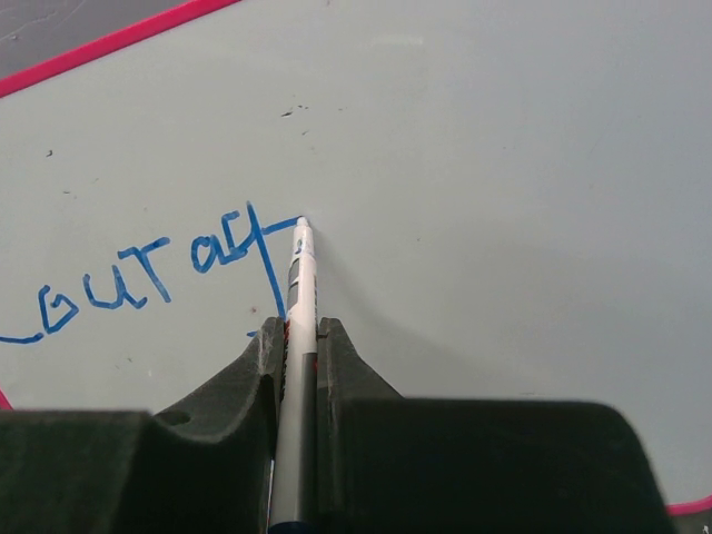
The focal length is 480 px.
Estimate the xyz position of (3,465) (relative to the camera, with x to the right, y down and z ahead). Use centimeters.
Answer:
(-2.3, 1.3, 3.0)

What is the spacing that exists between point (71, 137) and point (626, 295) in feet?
0.76

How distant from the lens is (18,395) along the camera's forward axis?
0.24 metres

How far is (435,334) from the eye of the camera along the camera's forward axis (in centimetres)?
20.9

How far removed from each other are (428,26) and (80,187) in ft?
0.50

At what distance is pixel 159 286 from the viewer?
21.0 centimetres

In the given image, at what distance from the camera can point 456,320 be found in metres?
0.21

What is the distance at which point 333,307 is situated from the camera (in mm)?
207

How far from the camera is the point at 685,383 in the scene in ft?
0.70

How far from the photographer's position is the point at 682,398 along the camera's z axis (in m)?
0.22

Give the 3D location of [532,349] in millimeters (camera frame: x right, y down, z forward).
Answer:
(75, 35, 209)

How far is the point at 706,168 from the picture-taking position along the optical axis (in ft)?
0.59

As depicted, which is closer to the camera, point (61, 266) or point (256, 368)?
point (256, 368)

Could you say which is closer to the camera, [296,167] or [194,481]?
[194,481]

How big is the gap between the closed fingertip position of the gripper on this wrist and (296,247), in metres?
0.04

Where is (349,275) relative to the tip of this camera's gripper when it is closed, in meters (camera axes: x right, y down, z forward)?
(0.014, -0.016, 0.053)

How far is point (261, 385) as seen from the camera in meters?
0.09

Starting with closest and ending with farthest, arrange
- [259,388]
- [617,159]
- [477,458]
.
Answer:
[477,458], [259,388], [617,159]

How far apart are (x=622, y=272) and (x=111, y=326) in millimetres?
222

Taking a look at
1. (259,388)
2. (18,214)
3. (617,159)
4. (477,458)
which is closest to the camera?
(477,458)

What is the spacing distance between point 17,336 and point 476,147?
0.23 meters

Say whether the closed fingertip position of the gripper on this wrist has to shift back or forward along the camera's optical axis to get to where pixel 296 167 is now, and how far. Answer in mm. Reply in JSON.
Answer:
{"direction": "forward", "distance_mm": 38}

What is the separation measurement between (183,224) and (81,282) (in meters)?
0.06

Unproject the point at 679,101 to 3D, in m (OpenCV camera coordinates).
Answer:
(0.111, -0.057, 0.171)

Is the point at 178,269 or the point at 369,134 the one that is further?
the point at 178,269

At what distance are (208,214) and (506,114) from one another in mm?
121

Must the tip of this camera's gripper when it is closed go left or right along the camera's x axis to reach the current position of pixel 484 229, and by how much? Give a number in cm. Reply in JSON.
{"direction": "right", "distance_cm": 6.6}
